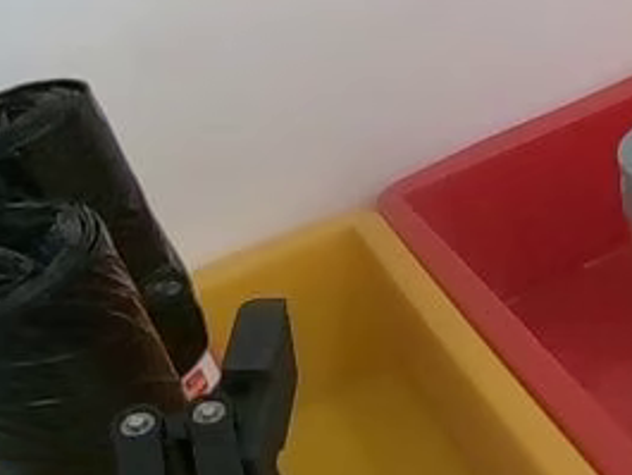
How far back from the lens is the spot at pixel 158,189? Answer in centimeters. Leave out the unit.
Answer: 35.4
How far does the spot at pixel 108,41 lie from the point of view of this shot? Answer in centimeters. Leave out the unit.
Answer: 32.5
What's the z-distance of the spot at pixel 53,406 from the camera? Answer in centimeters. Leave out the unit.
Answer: 17.7
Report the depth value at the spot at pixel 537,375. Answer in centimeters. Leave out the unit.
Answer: 25.6
